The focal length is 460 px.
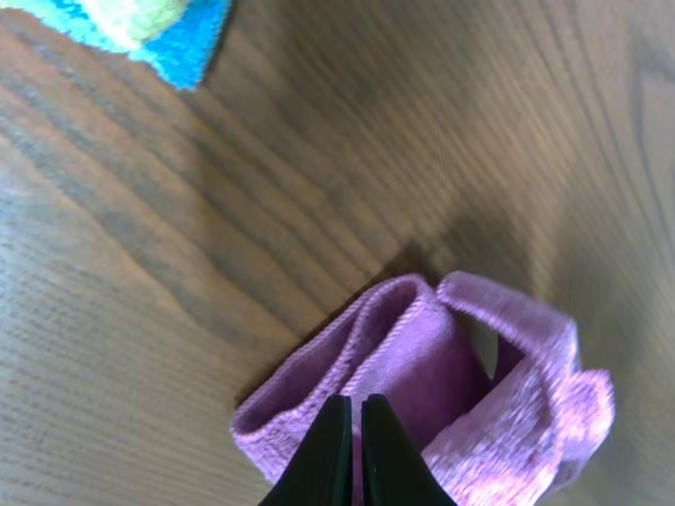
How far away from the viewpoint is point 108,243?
0.154m

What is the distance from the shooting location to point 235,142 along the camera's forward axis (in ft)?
0.541

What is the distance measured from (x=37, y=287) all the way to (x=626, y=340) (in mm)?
362

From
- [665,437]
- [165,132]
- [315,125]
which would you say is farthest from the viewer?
[665,437]

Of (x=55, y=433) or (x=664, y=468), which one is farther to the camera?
(x=664, y=468)

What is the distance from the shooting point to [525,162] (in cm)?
23.5

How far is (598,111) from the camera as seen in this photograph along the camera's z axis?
0.253 m

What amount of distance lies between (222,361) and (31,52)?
121mm

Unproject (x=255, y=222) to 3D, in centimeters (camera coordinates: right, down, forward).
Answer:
(-3.1, -1.2, 17.6)

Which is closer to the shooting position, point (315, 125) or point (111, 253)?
point (111, 253)

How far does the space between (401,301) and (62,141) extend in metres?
0.142

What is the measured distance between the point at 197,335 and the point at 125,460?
0.055 m

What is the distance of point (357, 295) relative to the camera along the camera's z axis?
206 millimetres

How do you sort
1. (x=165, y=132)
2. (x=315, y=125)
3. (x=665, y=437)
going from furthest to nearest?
(x=665, y=437), (x=315, y=125), (x=165, y=132)

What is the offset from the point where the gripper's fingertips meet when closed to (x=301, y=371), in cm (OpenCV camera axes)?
(-1.7, 1.7, 10.0)

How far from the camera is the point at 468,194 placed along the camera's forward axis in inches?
8.76

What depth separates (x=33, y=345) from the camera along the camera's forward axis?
151mm

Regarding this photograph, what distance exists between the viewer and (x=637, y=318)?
328mm

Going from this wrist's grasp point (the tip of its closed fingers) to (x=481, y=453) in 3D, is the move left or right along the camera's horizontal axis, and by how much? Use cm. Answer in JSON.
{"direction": "right", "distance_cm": 4.5}

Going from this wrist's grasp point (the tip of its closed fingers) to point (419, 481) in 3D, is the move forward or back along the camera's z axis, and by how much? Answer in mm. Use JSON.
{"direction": "back", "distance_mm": 35}

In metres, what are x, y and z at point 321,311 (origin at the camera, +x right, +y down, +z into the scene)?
(-0.007, 0.025, 0.199)

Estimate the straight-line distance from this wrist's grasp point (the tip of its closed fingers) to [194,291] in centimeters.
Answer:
9.6

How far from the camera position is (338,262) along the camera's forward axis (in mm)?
197

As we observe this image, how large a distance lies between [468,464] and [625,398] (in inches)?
10.89

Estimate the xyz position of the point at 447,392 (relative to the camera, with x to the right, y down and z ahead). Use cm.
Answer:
(5.1, 6.5, 20.9)

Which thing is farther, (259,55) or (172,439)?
(172,439)

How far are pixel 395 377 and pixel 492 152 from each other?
0.119 meters
